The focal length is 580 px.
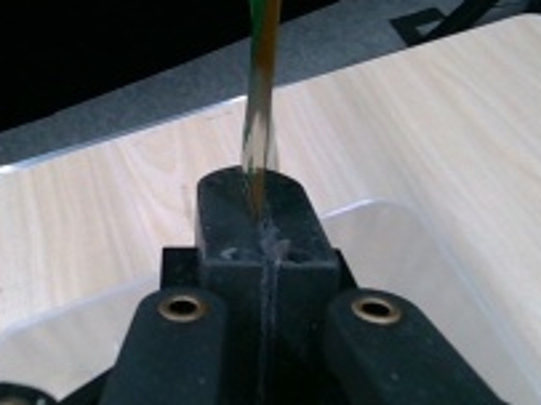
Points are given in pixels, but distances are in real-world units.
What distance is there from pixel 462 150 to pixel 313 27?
1.034 metres

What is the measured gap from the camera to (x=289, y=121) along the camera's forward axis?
0.465 metres

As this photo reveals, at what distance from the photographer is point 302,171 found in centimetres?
43.9

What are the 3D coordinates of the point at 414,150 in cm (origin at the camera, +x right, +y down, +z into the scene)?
(10.5, -3.9, 44.9)

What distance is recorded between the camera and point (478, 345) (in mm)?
295

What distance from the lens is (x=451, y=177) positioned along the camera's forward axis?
43.7 centimetres

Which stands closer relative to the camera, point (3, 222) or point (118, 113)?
point (3, 222)

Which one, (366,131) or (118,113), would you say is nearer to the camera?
(366,131)

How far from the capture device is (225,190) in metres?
0.102

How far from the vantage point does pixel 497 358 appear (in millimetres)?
285

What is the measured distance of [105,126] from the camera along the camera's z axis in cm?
114.8

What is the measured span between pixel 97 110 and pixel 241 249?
116.4cm

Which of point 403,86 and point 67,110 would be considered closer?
point 403,86

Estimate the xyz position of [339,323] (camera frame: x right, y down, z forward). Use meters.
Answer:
(0.008, 0.014, 0.071)

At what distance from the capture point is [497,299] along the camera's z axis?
38.7 centimetres

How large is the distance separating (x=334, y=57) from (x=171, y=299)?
1.345 m

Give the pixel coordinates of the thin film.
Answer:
[262,11]

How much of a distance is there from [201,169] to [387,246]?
16.0cm
